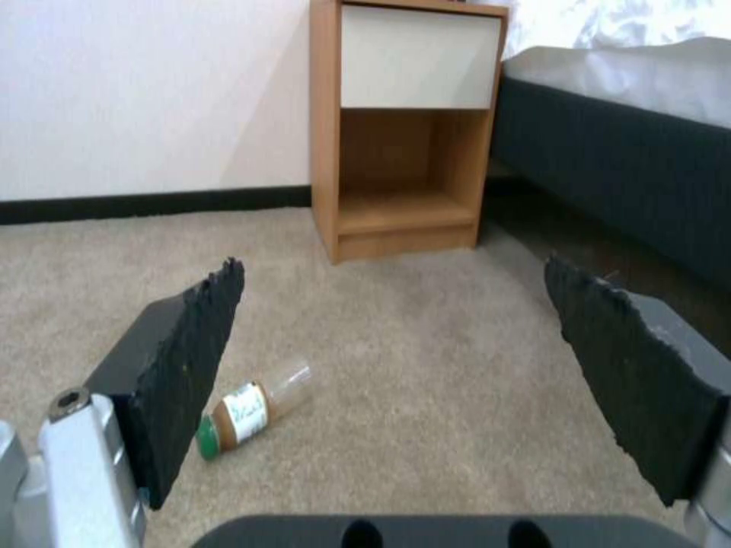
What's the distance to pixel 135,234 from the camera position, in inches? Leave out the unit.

36.8

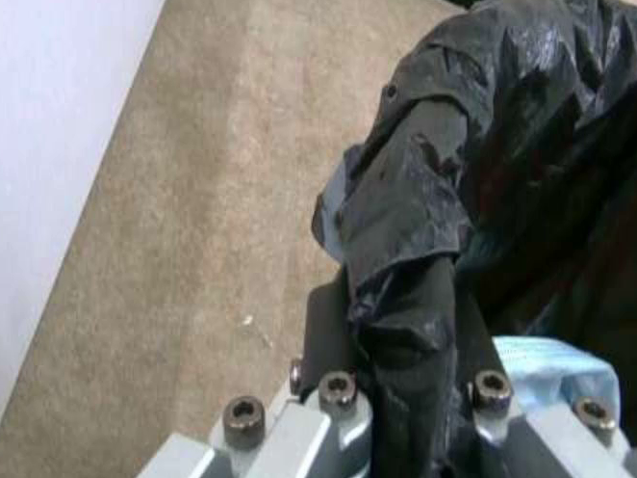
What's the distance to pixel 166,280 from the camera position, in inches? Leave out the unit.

20.8

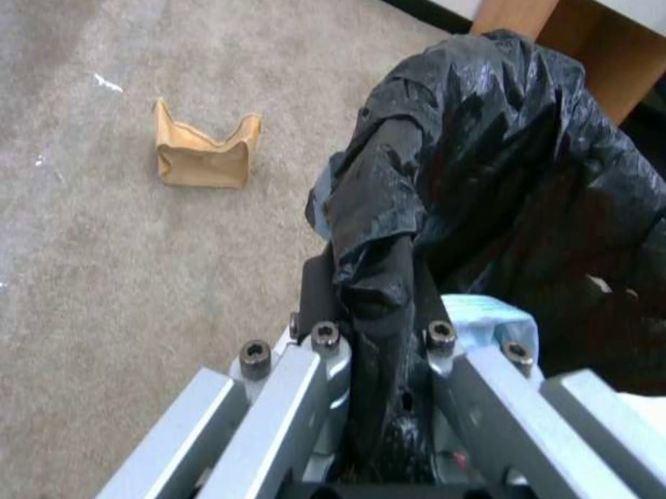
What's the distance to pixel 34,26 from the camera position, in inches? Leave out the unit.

23.7

